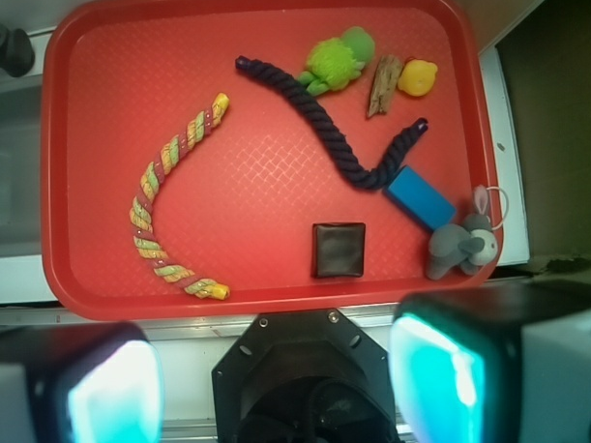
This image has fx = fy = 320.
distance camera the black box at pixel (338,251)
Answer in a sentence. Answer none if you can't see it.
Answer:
The camera is separated from the black box at pixel (338,251) by 266 millimetres.
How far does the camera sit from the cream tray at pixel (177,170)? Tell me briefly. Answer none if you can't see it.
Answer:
none
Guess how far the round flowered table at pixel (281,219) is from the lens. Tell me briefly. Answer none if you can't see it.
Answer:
none
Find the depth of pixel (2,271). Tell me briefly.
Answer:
The depth of pixel (2,271) is 266 millimetres.
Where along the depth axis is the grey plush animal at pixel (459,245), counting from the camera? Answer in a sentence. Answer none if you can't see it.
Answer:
Relative to the camera, the grey plush animal at pixel (459,245) sits at a depth of 253 millimetres.
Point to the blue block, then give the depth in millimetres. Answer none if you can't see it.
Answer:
(419,197), 280 millimetres
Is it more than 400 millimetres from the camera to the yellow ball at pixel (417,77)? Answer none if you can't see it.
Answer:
no
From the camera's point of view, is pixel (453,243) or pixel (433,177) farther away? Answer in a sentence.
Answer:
Out of pixel (433,177) and pixel (453,243), the one further from the camera is pixel (433,177).
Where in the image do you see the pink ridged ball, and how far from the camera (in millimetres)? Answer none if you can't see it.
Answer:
none
